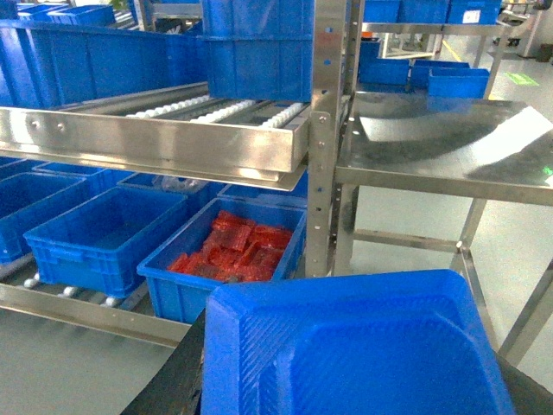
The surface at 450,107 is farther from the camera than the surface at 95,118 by 0.471 meters.
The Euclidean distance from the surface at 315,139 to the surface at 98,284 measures 0.748 meters.
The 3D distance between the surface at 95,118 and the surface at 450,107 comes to 0.983 meters.
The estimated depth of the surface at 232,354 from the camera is 0.068 meters.
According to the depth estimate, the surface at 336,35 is 0.560 meters from the camera.
